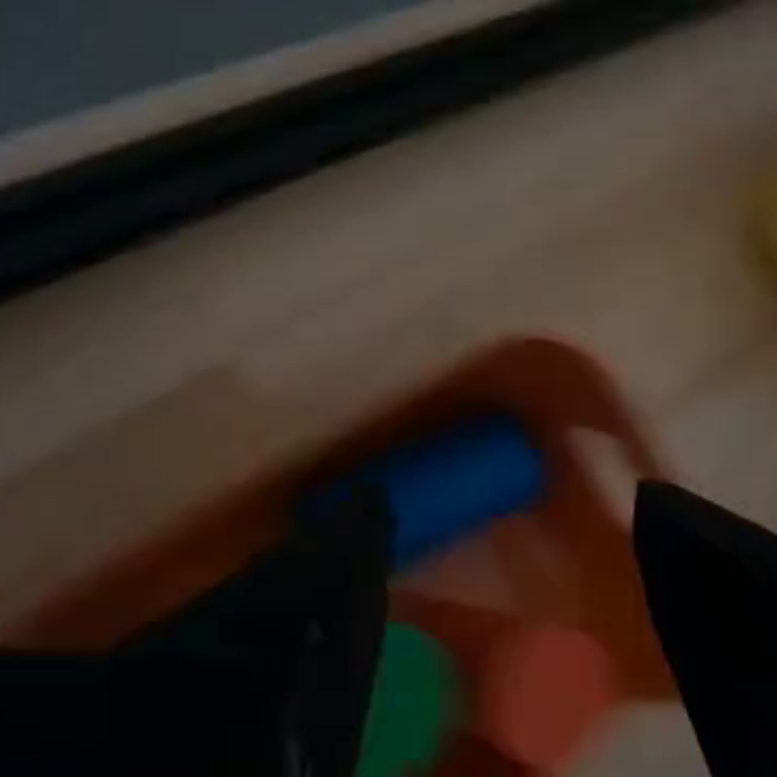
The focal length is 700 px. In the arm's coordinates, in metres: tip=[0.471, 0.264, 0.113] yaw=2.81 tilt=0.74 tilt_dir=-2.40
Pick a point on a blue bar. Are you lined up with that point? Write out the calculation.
Blue bar: pixel (460, 480)
Spot straight below the gripper: (357, 554)
Error right in the image ≈ 0.018 m
Error up in the image ≈ 0.017 m
Image right, in the arm's axes = (cos(yaw), sin(yaw)) = (cos(2.81), sin(2.81)) = (-0.946, 0.326)
Image up, in the arm's axes = (-sin(yaw), cos(yaw)) = (-0.326, -0.946)
Move = error right · image right + error up · image up = 0.018 · (-0.946, 0.326) + 0.017 · (-0.326, -0.946) = (-0.023, -0.010) m
Target = tip + move = (0.471, 0.264) + (-0.023, -0.010) = (0.448, 0.254) m
Length of the move = √((-0.023)² + (-0.010)²) = 0.025 m
Lined up (within 0.02 m)? 0.025 ≥ 0.02, so no
